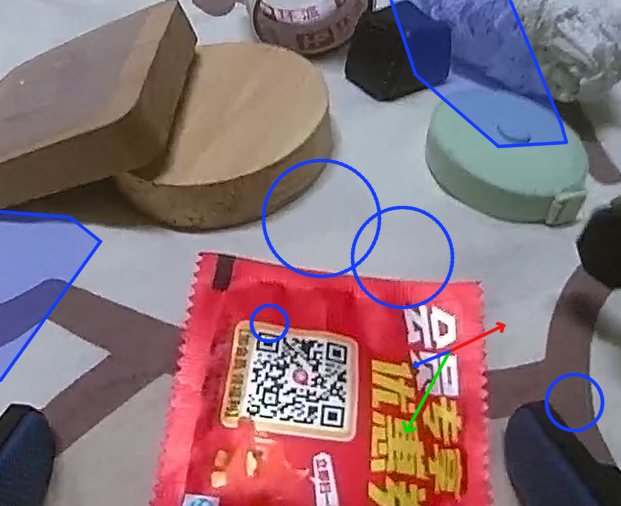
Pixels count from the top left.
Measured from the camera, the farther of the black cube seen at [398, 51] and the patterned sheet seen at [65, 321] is the black cube.
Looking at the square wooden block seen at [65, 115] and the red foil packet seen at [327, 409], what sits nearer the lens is the red foil packet.
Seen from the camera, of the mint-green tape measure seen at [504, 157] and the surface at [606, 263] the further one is the mint-green tape measure seen at [504, 157].
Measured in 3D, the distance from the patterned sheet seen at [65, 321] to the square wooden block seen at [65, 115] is 5.1 centimeters.
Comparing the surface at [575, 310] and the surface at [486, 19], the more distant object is the surface at [486, 19].
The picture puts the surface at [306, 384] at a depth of 10.6 centimeters.
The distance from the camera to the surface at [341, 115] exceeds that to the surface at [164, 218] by 3.1 centimeters.
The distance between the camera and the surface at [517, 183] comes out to 13.8 centimeters.
